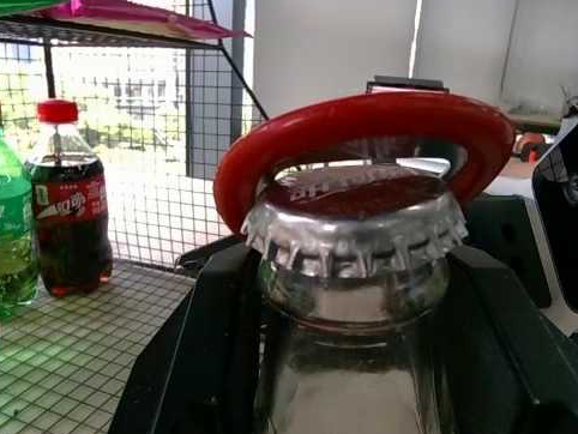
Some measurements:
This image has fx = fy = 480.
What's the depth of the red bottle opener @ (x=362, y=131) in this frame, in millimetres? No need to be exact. Roughly 63 mm.
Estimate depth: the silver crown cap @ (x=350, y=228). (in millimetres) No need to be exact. Roughly 68 mm.
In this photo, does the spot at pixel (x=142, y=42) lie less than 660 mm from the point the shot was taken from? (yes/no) Yes.
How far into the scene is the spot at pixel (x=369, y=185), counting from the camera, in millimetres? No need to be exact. Roughly 78 mm.
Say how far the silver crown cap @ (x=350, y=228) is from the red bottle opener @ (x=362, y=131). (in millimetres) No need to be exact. Roughly 14 mm.
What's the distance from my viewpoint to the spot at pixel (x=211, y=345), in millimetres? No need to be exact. Roughly 68 mm.
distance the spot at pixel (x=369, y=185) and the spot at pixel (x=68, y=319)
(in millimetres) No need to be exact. Roughly 349 mm.
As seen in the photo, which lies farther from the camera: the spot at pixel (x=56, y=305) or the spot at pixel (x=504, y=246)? The spot at pixel (x=56, y=305).
